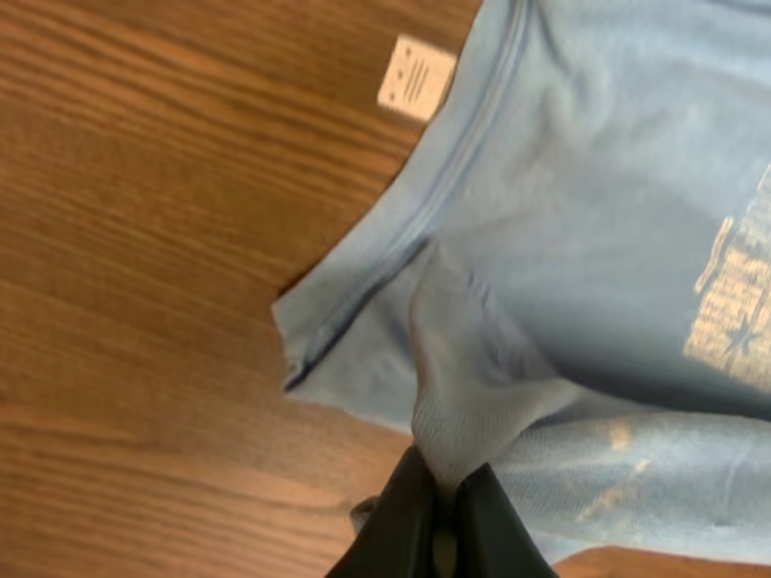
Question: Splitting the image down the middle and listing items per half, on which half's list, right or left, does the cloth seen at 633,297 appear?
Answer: Right

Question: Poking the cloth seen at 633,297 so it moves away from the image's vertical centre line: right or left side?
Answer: Left

